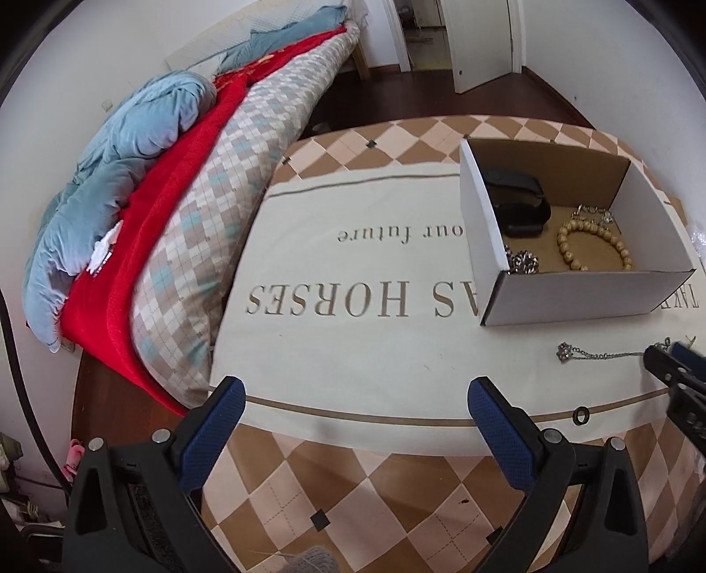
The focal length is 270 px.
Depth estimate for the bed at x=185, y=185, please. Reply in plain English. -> Looks like 335 mm.
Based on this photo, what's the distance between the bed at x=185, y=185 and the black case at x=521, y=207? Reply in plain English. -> About 438 mm apart.
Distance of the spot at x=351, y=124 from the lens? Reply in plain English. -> Close to 1184 mm.
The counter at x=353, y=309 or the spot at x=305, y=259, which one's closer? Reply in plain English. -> It looks like the counter at x=353, y=309 is nearer.
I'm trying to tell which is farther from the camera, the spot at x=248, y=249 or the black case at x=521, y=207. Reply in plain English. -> It's the spot at x=248, y=249.
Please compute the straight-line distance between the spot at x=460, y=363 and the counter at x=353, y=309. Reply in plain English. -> 88 mm or so.
